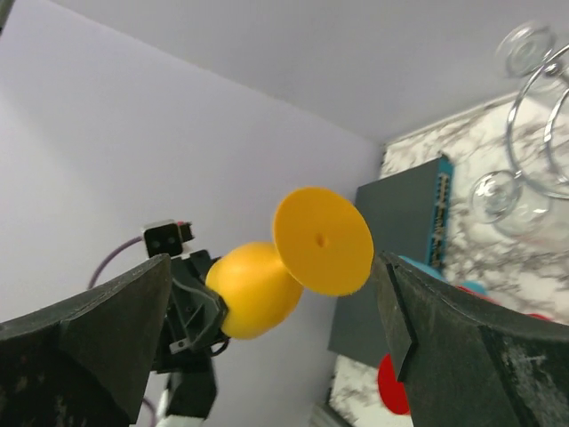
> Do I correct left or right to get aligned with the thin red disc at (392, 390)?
Right
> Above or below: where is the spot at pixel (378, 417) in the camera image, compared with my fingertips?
Below
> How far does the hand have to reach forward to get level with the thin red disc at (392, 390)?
Around 4.4 centimeters
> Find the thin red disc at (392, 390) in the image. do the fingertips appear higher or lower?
Higher
